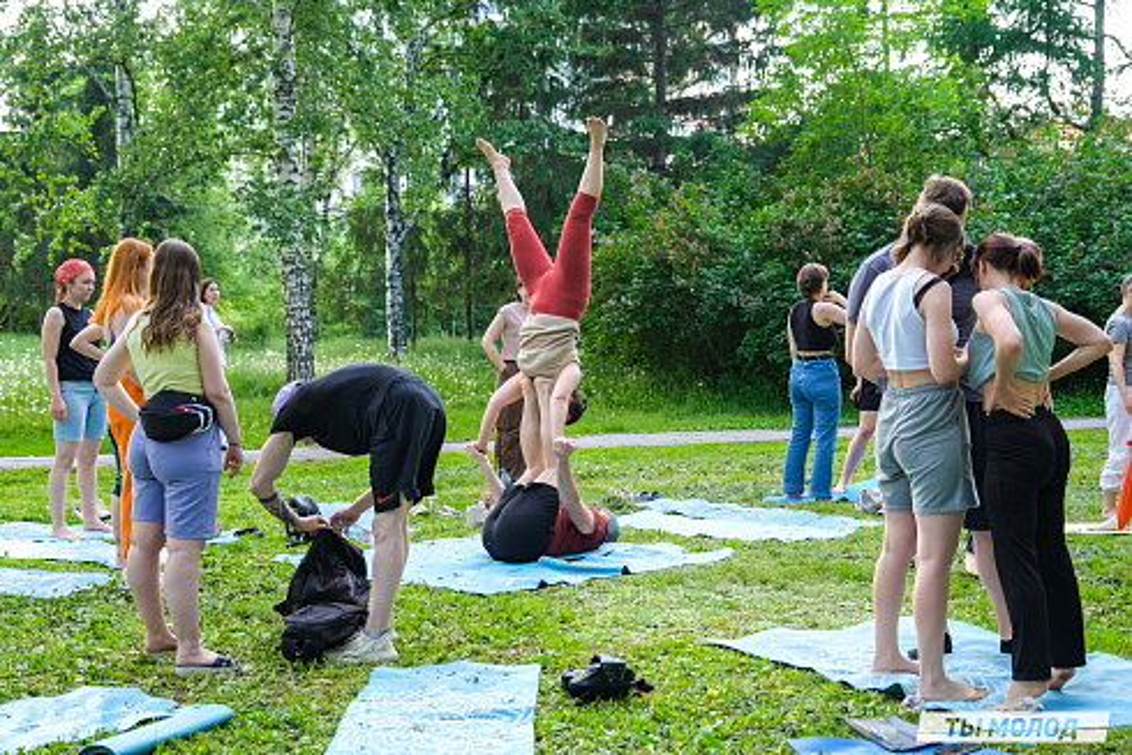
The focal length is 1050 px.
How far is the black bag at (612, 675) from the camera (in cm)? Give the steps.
Endpoints: (563, 689), (646, 680)
Real span ~ 33.3 cm
Span in the image = sqrt((646 - 563)**2 + (689 - 680)**2) = 83 px
Depth = focal length * real span / span in the image = 1050 * 33.3 / 83 = 421.3 cm
